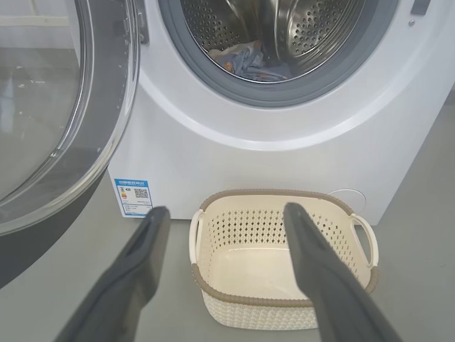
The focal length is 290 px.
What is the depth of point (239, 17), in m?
0.691
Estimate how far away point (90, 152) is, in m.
0.262
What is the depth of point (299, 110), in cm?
47.5
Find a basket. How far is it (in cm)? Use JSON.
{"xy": [241, 264], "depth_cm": 56.2}
